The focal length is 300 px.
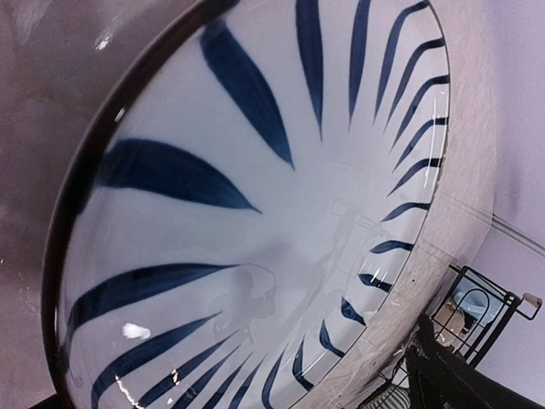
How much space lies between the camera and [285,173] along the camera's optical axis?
130mm

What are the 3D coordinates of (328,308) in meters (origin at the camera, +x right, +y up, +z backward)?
(0.042, -0.079, -0.220)

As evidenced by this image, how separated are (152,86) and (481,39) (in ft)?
0.953

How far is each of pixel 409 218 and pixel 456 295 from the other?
1.336 ft

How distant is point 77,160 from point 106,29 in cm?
3.9

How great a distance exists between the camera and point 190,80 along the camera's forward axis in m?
0.087

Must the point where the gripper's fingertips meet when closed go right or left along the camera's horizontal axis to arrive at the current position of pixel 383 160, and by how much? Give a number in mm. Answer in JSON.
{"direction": "right", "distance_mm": 66}

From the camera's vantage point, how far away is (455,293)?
0.518 m

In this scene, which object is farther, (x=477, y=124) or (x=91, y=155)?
(x=477, y=124)

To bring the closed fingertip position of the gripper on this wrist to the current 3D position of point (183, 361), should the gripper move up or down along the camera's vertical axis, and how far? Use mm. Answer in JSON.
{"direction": "down", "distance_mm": 35}

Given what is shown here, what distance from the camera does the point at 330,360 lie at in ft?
0.957

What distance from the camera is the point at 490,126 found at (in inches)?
12.44

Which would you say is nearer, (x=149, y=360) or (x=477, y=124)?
(x=149, y=360)

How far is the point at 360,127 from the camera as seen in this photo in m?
0.148

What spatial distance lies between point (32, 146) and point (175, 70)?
49 mm

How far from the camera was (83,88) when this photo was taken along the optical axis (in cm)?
6.9

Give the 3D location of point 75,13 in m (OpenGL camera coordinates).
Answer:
(-0.053, 0.052, -0.057)

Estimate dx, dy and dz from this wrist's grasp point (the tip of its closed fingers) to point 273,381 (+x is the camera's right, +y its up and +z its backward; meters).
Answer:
(-0.001, -0.100, -0.134)

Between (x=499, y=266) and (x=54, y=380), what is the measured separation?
105.4 centimetres

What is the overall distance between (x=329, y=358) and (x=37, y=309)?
27.7cm

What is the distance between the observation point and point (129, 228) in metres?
0.096

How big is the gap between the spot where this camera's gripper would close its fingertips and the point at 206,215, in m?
0.058

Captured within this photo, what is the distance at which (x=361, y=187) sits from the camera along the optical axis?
172mm

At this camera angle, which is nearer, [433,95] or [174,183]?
[174,183]

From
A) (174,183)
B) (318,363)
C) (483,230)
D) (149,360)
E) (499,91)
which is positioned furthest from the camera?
(483,230)

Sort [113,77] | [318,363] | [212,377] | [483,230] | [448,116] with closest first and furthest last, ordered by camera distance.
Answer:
[113,77]
[212,377]
[448,116]
[318,363]
[483,230]

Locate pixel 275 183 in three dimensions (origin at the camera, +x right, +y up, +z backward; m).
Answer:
(0.001, 0.009, -0.129)
